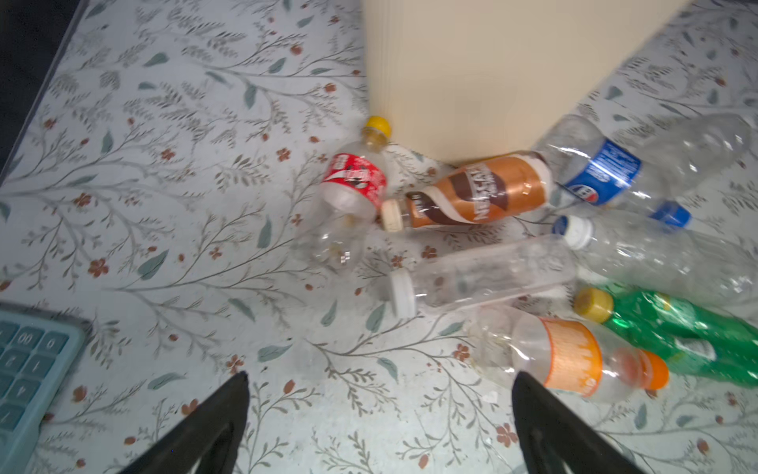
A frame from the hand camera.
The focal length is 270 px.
Q: How far am I from the green bottle seen at column 689, row 332, measured at the fingertips?
A) 71.7 centimeters
B) 32.9 centimeters
A: B
Q: Please report the distance between the fingertips and the brown-labelled bottle seen at column 484, row 190.
A) 197.9 centimeters
B) 43.5 centimeters
C) 92.8 centimeters
D) 20.4 centimeters
A: D
Q: Along the approach vector, what's the offset from the TCP to the orange-labelled bottle seen at column 569, row 356?
A) 28.9 centimeters
B) 8.3 centimeters
C) 15.5 centimeters
D) 4.4 centimeters
A: B
Q: Relative to my gripper, is the orange-labelled bottle seen at column 569, row 356 on the left or the right?
A) left
B) right
A: B
